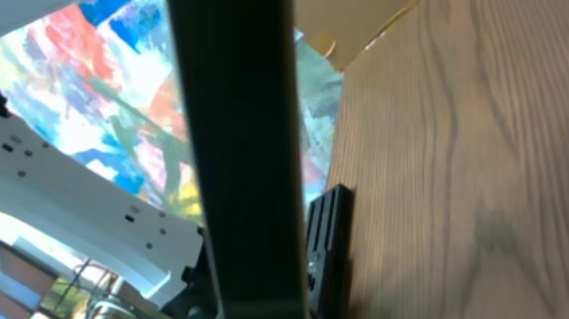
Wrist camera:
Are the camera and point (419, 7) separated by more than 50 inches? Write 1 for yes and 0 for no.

0

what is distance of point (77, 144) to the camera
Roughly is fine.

47 inches

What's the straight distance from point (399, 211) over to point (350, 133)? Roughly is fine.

9 inches

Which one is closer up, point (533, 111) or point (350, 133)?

point (533, 111)

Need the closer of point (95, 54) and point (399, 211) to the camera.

point (399, 211)

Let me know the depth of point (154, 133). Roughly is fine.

44 inches

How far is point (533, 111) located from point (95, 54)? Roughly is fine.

35 inches

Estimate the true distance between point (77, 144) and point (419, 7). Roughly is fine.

38 inches

